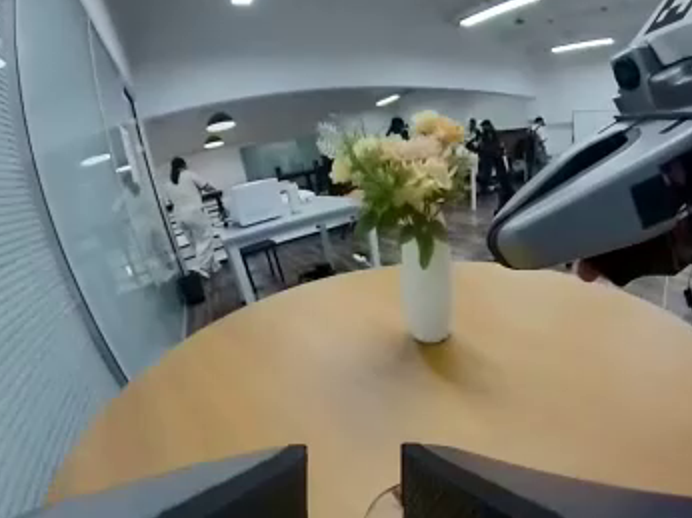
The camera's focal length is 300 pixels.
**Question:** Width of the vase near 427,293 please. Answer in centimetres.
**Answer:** About 7.7 centimeters

